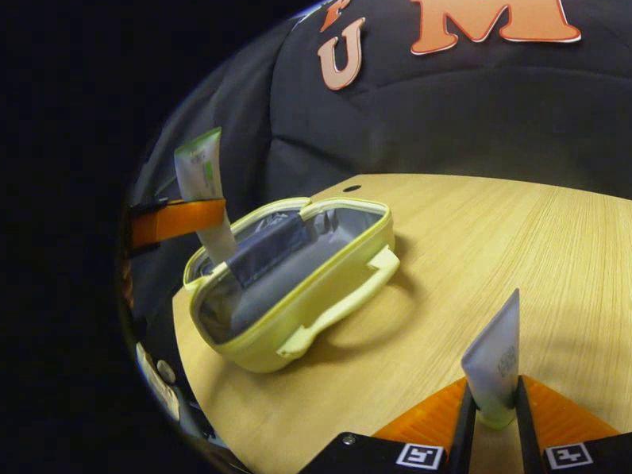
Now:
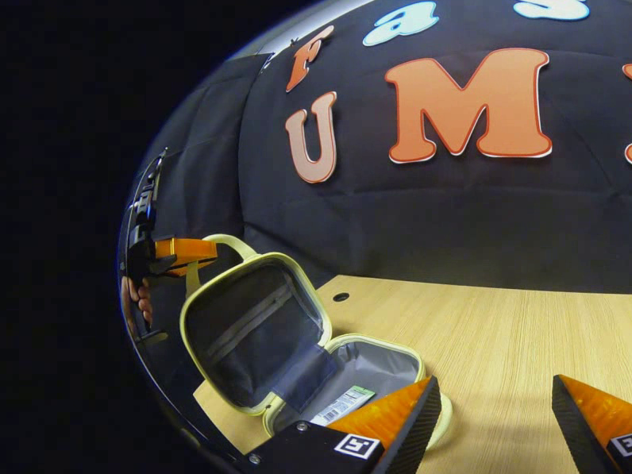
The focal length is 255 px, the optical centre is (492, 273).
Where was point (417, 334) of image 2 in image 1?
[412, 213]
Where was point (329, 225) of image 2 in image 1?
[351, 124]
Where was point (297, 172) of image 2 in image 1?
[324, 83]
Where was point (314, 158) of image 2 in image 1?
[341, 68]
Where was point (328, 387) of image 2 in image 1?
[288, 259]
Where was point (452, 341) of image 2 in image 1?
[451, 221]
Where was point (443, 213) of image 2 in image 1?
[465, 96]
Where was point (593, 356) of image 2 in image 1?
[630, 257]
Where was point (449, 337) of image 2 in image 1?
[450, 217]
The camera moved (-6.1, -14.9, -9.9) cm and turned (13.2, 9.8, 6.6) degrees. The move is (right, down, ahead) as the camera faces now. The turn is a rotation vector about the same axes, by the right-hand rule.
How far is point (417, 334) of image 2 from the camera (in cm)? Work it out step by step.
Same point in image 1: (412, 213)
Lens distortion: too large to triangulate
Depth: about 52.2 cm
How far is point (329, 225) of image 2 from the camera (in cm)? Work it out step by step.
Same point in image 1: (351, 124)
Lens distortion: too large to triangulate
Depth: about 65.1 cm
